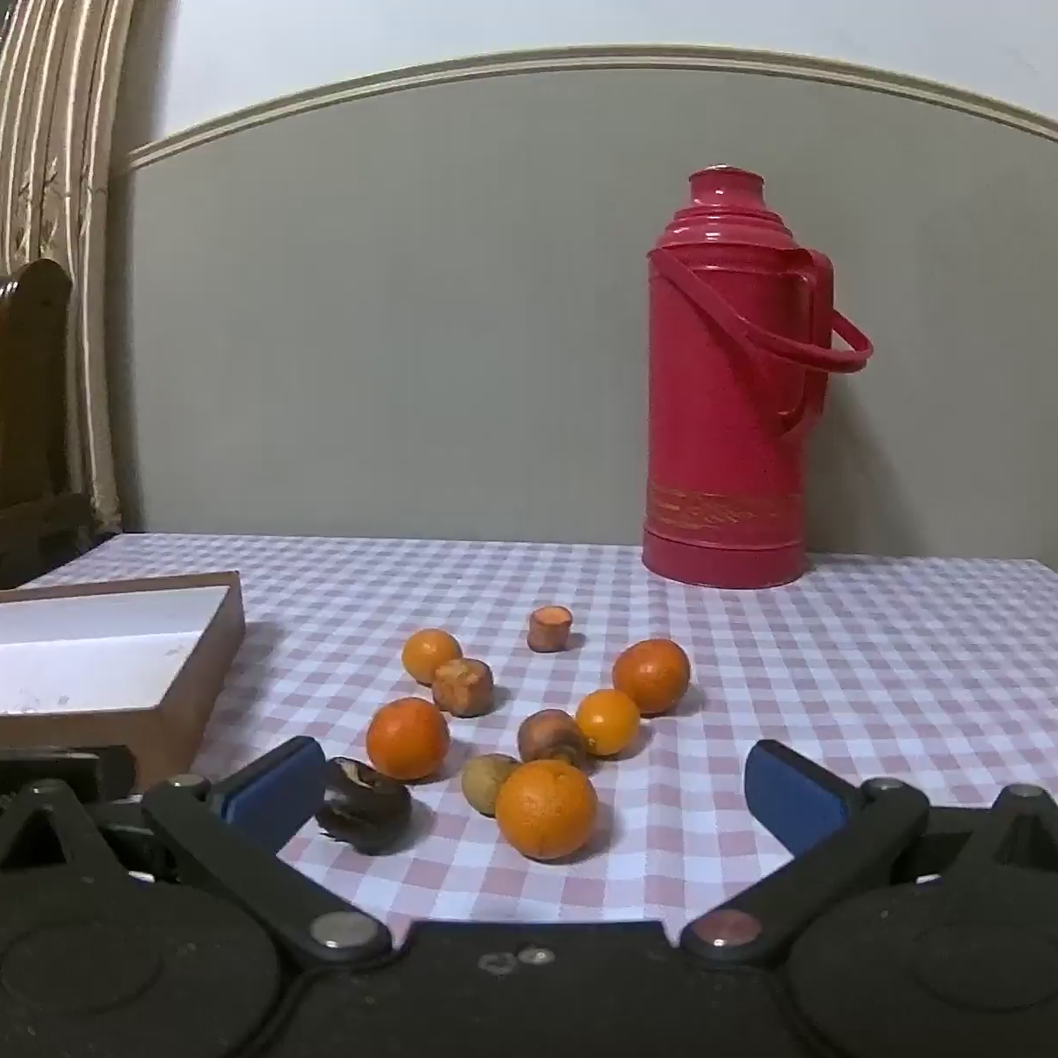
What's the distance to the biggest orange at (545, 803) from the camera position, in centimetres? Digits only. 23
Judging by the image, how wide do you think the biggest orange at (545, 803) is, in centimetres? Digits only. 4
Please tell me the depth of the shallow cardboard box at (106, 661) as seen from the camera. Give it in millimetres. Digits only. 382
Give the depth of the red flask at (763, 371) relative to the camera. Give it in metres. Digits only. 0.47
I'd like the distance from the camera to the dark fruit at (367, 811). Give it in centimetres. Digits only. 23
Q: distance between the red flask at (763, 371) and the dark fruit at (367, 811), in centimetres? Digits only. 43
